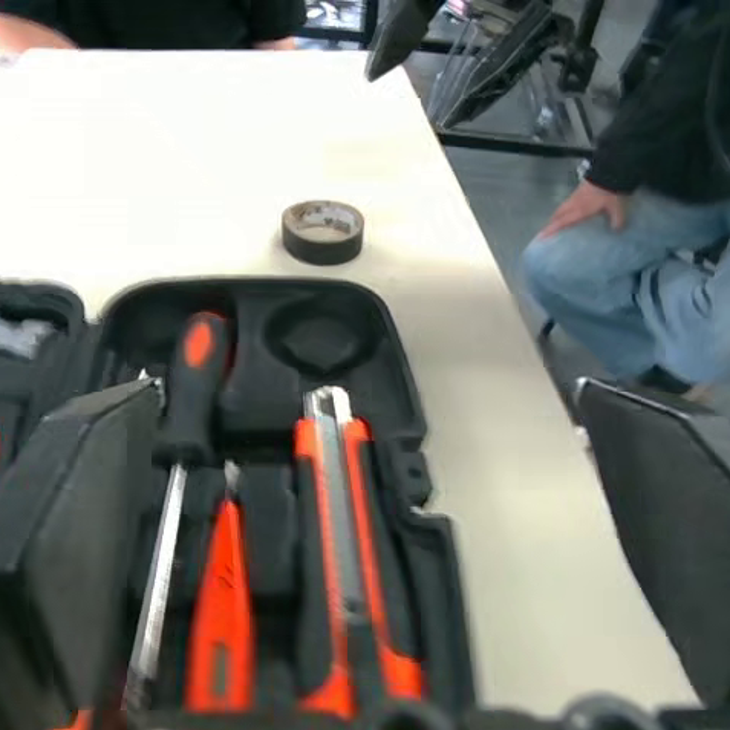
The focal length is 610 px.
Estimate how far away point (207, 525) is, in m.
0.222
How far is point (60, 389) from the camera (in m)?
0.256
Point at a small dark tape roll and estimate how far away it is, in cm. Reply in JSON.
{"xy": [320, 230], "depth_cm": 38.5}
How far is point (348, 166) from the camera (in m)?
0.466
